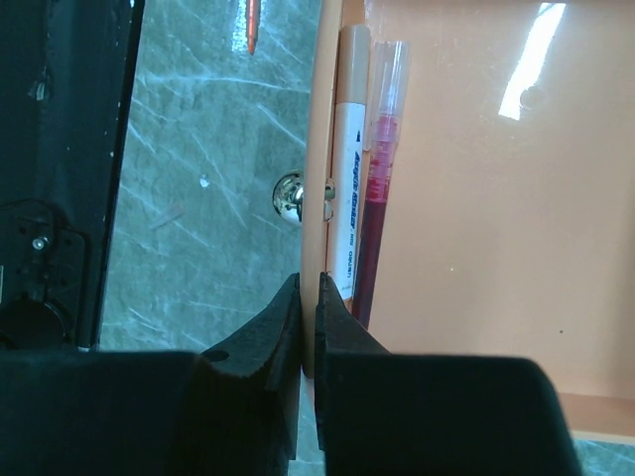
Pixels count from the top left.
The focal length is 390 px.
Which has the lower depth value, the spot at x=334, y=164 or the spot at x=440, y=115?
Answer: spot at x=334, y=164
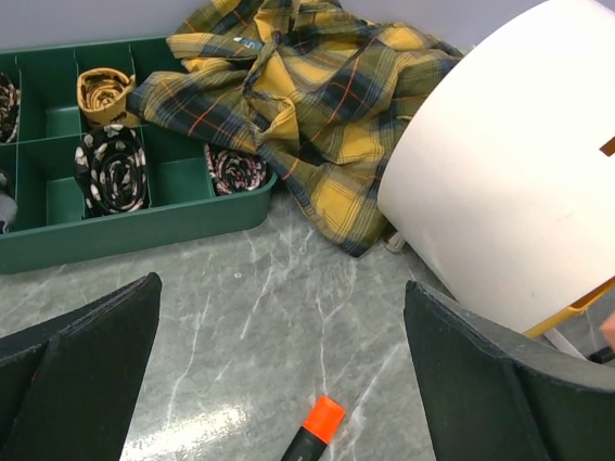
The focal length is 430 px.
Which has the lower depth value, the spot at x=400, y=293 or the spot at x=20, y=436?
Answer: spot at x=20, y=436
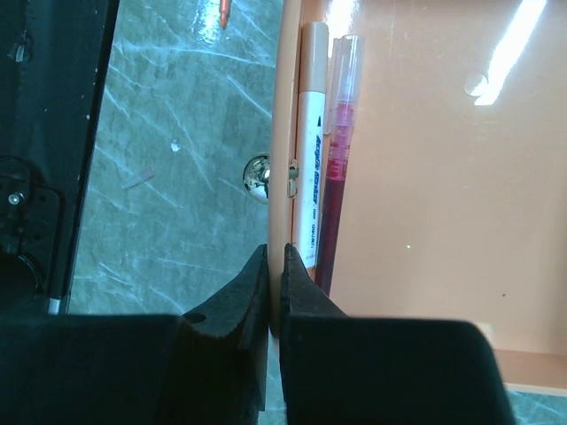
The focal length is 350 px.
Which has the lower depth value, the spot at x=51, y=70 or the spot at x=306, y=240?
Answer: spot at x=306, y=240
